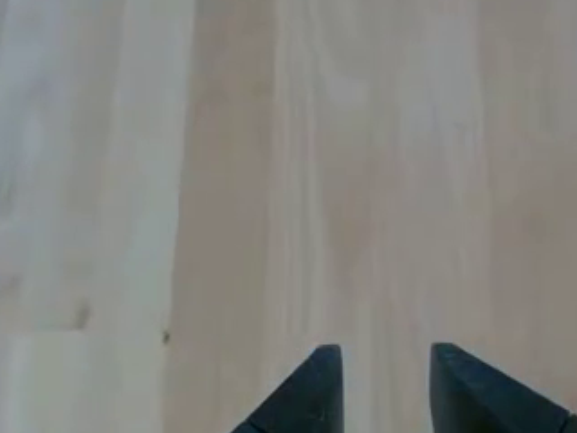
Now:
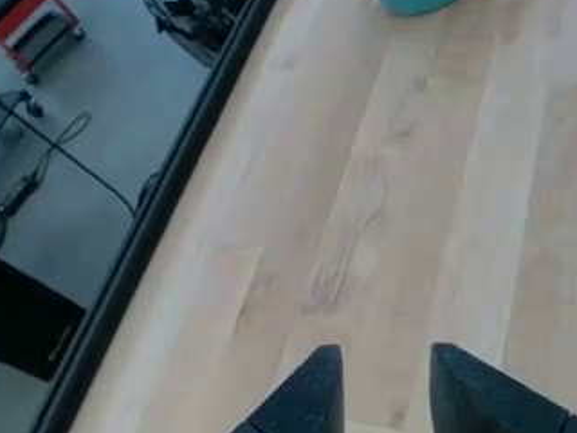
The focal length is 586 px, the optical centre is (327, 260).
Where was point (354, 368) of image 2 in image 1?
[34, 272]
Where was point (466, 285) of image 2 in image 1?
[137, 144]
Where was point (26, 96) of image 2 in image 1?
out of view
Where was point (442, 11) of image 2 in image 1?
out of view
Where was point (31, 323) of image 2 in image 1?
out of view
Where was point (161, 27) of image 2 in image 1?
out of view
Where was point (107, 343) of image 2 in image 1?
out of view
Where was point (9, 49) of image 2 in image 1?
out of view
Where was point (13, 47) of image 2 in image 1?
out of view
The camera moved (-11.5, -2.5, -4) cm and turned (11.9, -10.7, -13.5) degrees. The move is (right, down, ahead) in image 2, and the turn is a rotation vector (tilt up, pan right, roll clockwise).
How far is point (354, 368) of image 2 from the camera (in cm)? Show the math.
Match in image 1: (34, 272)
Lens distortion: small
Corrected for the turn = (34, 272) rotated by (-11.9, 10.7, 13.5) degrees = (148, 337)
Parallax in x = 148 − 354 = -206 px
Pixels from centre = 148 − 327 = -179 px
Depth = (focal length × move right − pixels from centre × move ahead) / parallax = (586 × (-11.5) − (-179) × (-4)) / (-206) = (-6739 − 716) / (-206) = -7455 / (-206) = 36.2 cm
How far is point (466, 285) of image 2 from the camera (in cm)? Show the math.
Match in image 1: (137, 144)
Lens distortion: small
Corrected for the turn = (137, 144) rotated by (-11.9, 10.7, 13.5) degrees = (271, 242)
Parallax in x = 271 − 466 = -195 px
Pixels from centre = 271 − 327 = -56 px
Depth = (focal length × move right − pixels from centre × move ahead) / parallax = (586 × (-11.5) − (-56) × (-4)) / (-195) = (-6739 − 224) / (-195) = -6963 / (-195) = 35.7 cm
